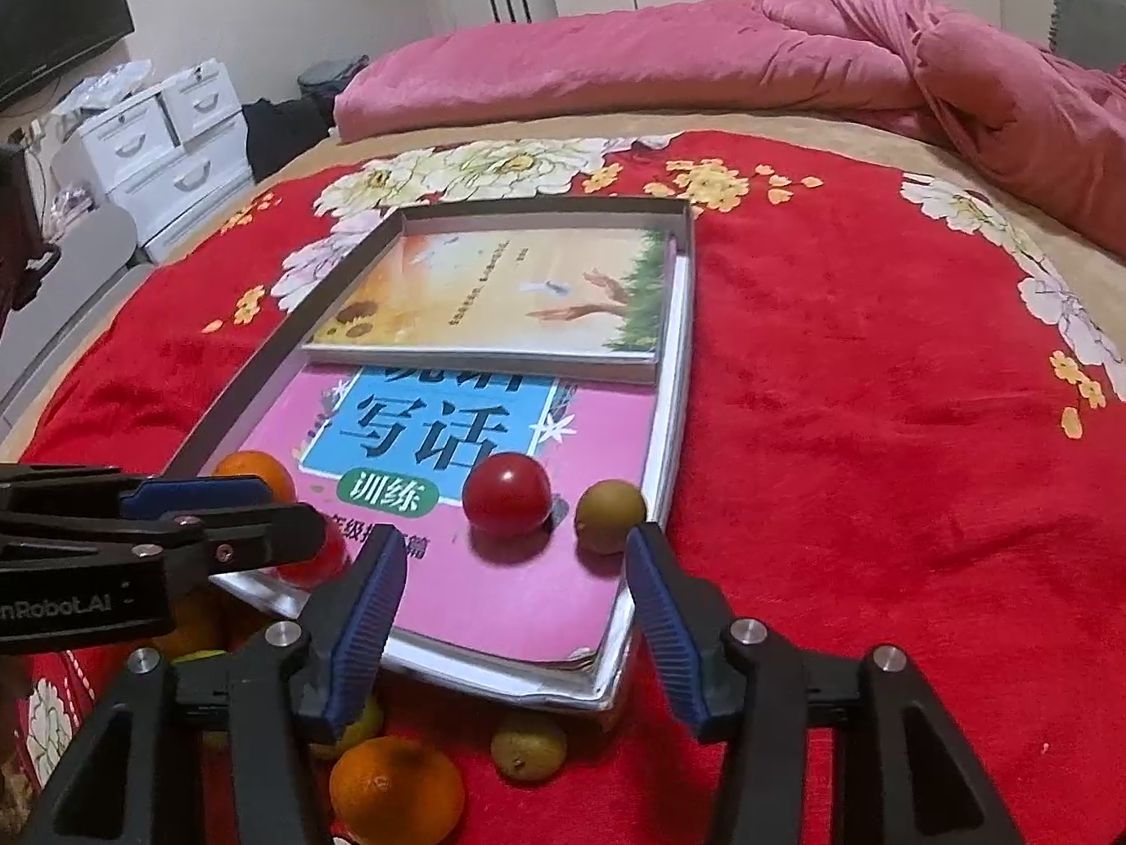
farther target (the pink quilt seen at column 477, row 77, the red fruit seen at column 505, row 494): The pink quilt.
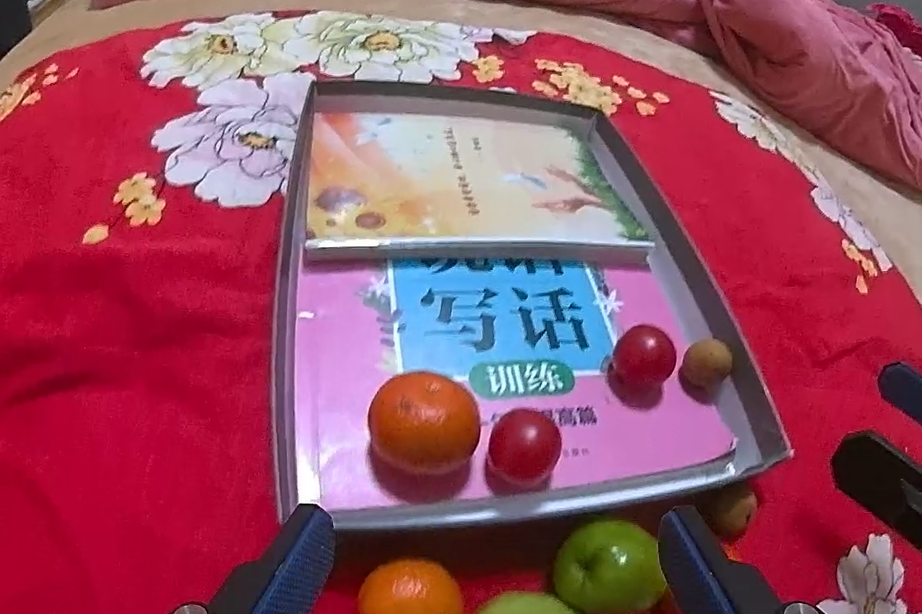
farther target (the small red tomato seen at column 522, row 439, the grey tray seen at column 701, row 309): The grey tray.
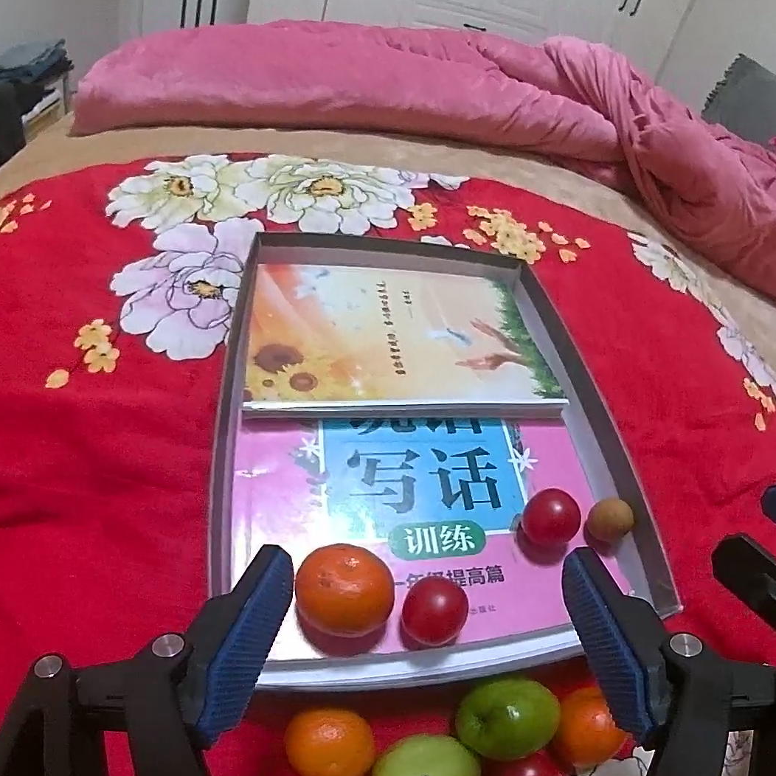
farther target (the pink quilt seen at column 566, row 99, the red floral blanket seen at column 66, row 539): The pink quilt.
